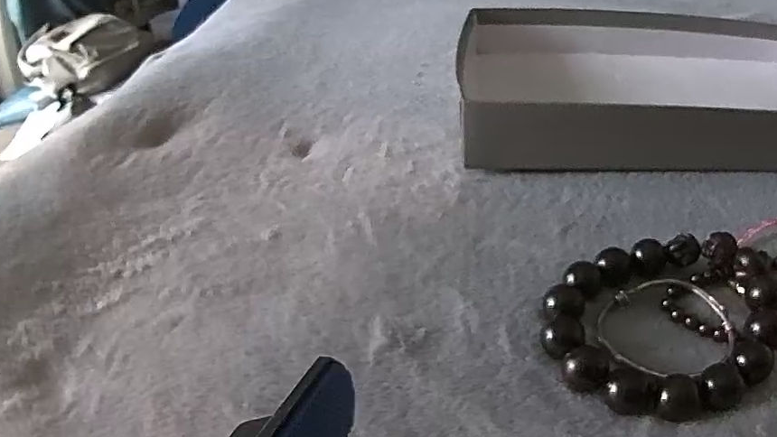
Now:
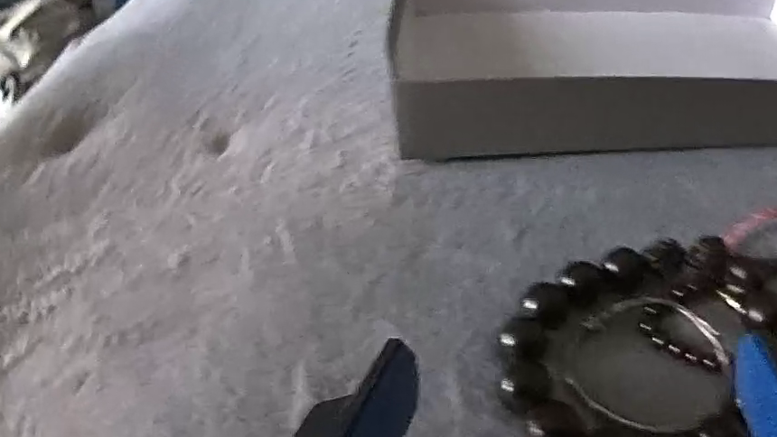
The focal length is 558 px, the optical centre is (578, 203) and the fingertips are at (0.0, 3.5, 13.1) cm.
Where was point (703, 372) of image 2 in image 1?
[712, 340]
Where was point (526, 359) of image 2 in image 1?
[566, 315]
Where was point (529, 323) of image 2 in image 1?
[570, 289]
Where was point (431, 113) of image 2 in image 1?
[493, 129]
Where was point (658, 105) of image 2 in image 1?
[687, 130]
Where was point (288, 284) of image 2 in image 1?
[368, 258]
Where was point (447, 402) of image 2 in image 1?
[500, 348]
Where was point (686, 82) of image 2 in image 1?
[711, 112]
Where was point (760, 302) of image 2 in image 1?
[760, 284]
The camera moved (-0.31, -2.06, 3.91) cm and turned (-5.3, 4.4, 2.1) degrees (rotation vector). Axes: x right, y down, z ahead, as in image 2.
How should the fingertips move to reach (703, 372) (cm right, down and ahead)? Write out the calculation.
Same point in image 1: (712, 340)
Lens distortion: small
Corrected for the turn = (712, 340) rotated by (5.3, -4.4, -2.1) degrees = (669, 281)
Disparity in y = 281 - 372 = -91 px
Pixels from centre = 281 - 203 = 78 px
Depth = (focal length × move down - pixels from centre × move ahead) / disparity = (558 × (-2.06) - 78 × 3.91) / (-91) = (-1149.48 - 304.98) / (-91) = -1454.46 / (-91) = 16.0 cm
Right of the camera ≈ 3.8 cm
Down from the camera ≈ 5.1 cm
Offset = (right, down, depth) - fingertips = (3.8, 5.1, 16.0) - (0.0, 3.5, 13.1) = (3.8, 1.6, 2.9) cm
Between the fingers? no
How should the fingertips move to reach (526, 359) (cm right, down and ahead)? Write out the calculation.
Same point in image 1: (566, 315)
Lens distortion: small
Corrected for the turn = (566, 315) rotated by (5.3, -4.4, -2.1) degrees = (527, 264)
Disparity in y = 264 - 359 = -95 px
Pixels from centre = 264 - 203 = 61 px
Depth = (focal length × move down - pixels from centre × move ahead) / disparity = (558 × (-2.06) - 61 × 3.91) / (-95) = (-1149.48 - 238.51) / (-95) = -1387.99 / (-95) = 14.6 cm
Right of the camera = (x - centre x) × depth / focal length = (526 - 578) × 14.6 / 558 = -1.4 cm
Down from the camera = (y - centre y) × depth / focal length = (359 - 203) × 14.6 / 558 = 4.1 cm
Offset = (right, down, depth) - fingertips = (-1.4, 4.1, 14.6) - (0.0, 3.5, 13.1) = (-1.4, 0.6, 1.5) cm
Between the fingers? maybe
